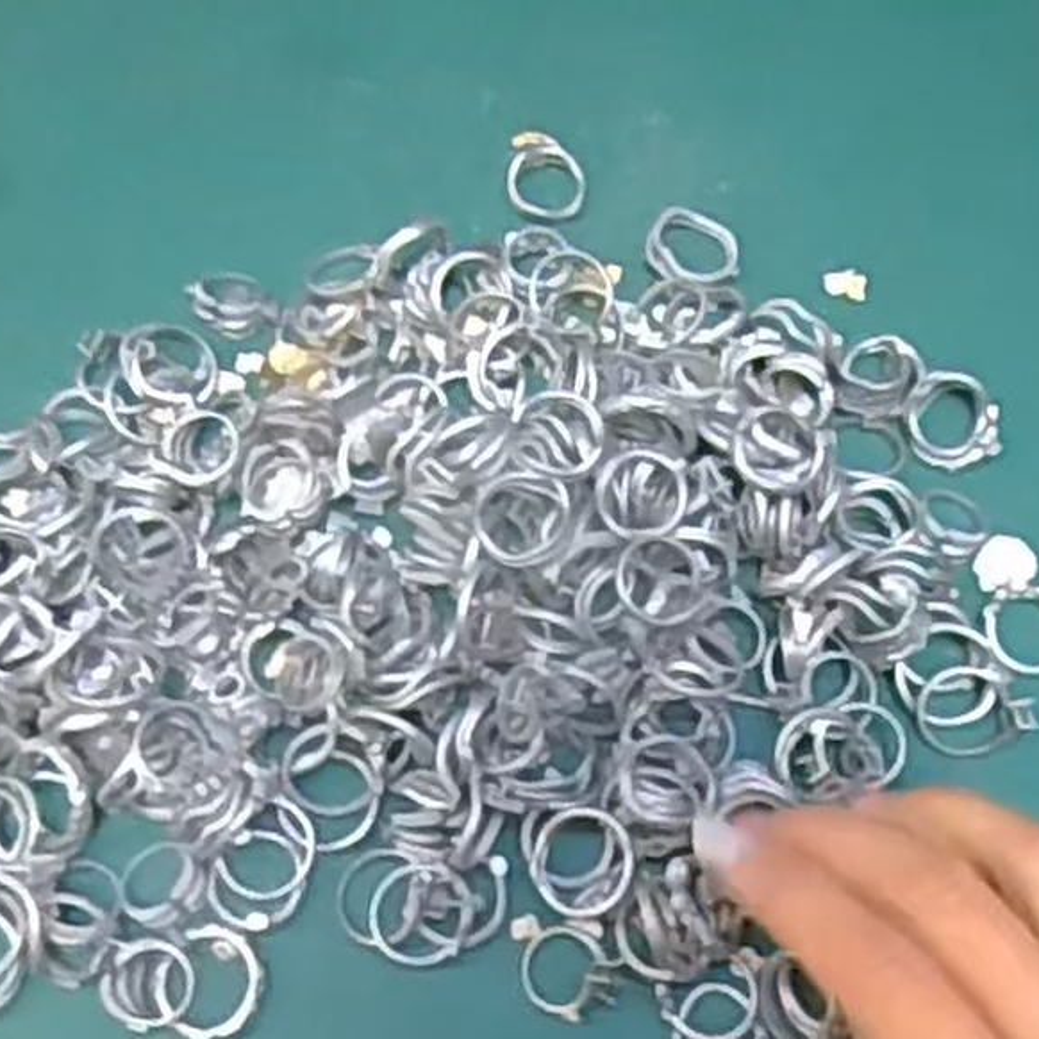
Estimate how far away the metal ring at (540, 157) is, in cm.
36.0
